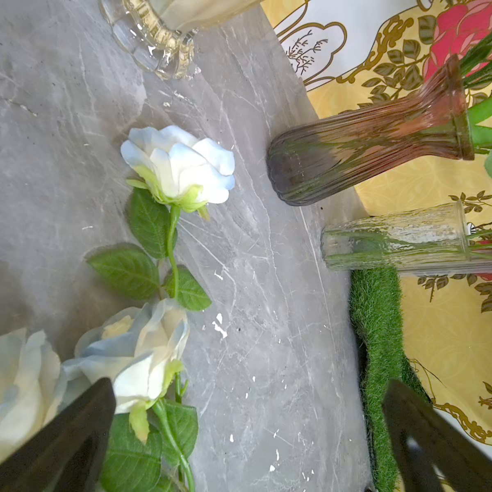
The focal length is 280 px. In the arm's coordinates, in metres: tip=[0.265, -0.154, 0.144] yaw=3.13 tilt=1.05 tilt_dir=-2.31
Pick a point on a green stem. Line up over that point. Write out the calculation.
Green stem: at (175, 209)
Where the gripper would land: (125, 362)
Error right in the image ≈ 0.047 m
Error up in the image ≈ 0.102 m
Image right, in the arm's axes = (cos(yaw), sin(yaw)) = (cos(3.13), sin(3.13)) = (-1.000, 0.012)
Image up, in the arm's axes = (-sin(yaw), cos(yaw)) = (-0.012, -1.000)
Move = error right × image right + error up × image up = 0.047 × (-1.000, 0.012) + 0.102 × (-0.012, -1.000) = (-0.048, -0.101) m
Goal = tip + move = (0.265, -0.154) + (-0.048, -0.101) = (0.217, -0.255) m
Length of the move = √((-0.048)² + (-0.101)²) = 0.112 m
Already lined up (within 0.02 m)? 0.112 ≥ 0.02, so no
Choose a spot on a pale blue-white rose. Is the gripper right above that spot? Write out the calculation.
Pale blue-white rose: at (183, 166)
Where the gripper would land: (125, 362)
Error right in the image ≈ 0.029 m
Error up in the image ≈ 0.119 m
Image right, in the arm's axes = (cos(yaw), sin(yaw)) = (cos(3.13), sin(3.13)) = (-1.000, 0.012)
Image up, in the arm's axes = (-sin(yaw), cos(yaw)) = (-0.012, -1.000)
Move = error right × image right + error up × image up = 0.029 × (-1.000, 0.012) + 0.119 × (-0.012, -1.000) = (-0.030, -0.119) m
Goal = tip + move = (0.265, -0.154) + (-0.030, -0.119) = (0.235, -0.273) m
Length of the move = √((-0.030)² + (-0.119)²) = 0.123 m
Lined up (within 0.02 m)? 0.123 ≥ 0.02, so no
